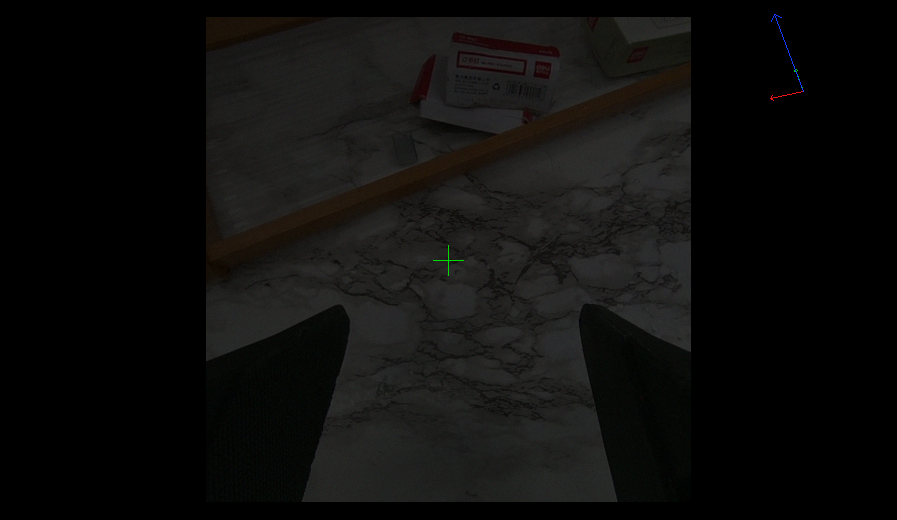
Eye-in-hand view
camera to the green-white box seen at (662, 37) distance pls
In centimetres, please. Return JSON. {"result_cm": 26.5}
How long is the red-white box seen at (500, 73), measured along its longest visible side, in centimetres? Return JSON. {"result_cm": 6.8}
